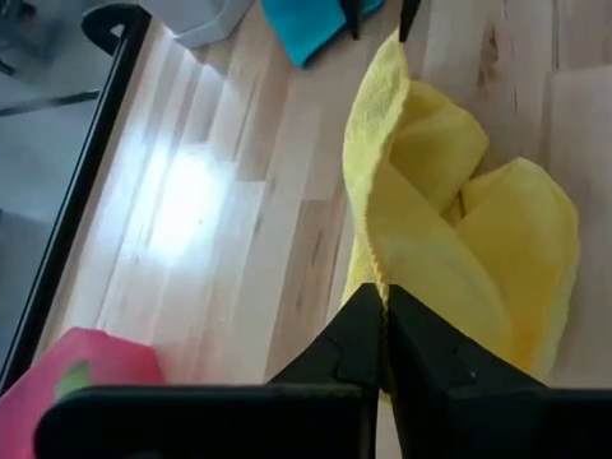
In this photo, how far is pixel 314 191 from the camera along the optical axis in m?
0.34

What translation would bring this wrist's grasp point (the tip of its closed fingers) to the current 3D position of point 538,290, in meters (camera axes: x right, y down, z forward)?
(0.087, 0.008, 0.074)

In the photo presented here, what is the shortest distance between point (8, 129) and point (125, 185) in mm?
3423

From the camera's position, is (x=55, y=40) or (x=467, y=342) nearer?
(x=467, y=342)

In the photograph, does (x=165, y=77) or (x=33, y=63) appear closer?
(x=165, y=77)

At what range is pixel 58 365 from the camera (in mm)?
358

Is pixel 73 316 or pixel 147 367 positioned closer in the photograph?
pixel 147 367

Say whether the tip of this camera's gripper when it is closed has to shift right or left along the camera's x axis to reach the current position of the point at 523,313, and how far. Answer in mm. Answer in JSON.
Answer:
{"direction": "right", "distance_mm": 79}

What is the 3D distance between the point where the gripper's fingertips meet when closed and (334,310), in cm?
19.0

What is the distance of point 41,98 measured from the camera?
10.112 ft

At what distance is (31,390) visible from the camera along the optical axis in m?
0.37

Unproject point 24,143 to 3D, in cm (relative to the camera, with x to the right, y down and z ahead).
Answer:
(-190.2, -58.5, 301.6)

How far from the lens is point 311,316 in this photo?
0.995 ft

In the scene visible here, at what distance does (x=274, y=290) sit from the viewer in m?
0.33

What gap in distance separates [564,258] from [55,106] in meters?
3.39

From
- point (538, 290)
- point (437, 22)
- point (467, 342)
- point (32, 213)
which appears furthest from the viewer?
point (32, 213)

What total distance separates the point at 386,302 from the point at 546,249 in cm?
13.4

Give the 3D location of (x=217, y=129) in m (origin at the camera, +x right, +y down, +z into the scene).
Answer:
(-0.089, -0.102, 0.432)

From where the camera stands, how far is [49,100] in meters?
3.01

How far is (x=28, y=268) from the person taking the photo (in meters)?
2.50

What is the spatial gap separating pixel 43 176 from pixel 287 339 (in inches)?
115.20

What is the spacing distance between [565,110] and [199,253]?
314 mm

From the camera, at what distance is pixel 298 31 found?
1.278 ft

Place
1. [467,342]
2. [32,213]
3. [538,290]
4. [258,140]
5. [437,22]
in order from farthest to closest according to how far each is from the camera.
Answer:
[32,213] > [258,140] > [437,22] > [538,290] > [467,342]

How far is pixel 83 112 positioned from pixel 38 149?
1.464 ft

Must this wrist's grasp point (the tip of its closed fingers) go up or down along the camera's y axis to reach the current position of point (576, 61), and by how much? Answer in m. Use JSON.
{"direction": "up", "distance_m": 0.128}

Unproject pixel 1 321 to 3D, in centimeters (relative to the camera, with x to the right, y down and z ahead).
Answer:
(-168.2, 51.7, 246.8)
